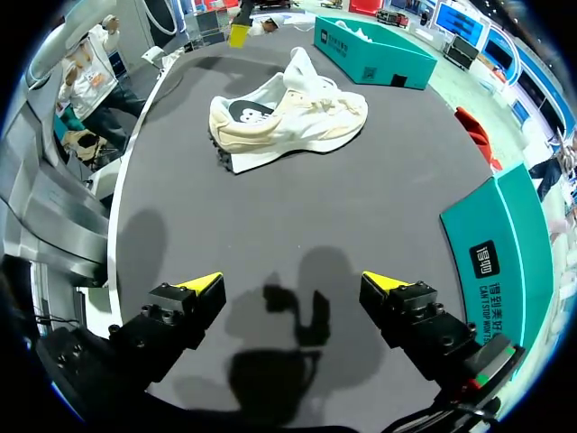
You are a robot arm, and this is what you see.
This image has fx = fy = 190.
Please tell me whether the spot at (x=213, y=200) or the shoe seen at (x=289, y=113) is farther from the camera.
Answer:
I'd go with the spot at (x=213, y=200).
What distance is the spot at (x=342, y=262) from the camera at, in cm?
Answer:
Looks like 24.9 centimetres.
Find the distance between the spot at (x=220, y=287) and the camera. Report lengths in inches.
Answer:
Depth: 3.8 inches.
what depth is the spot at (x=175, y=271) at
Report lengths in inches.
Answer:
About 9.5 inches from the camera.
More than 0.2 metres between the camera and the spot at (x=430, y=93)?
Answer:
yes
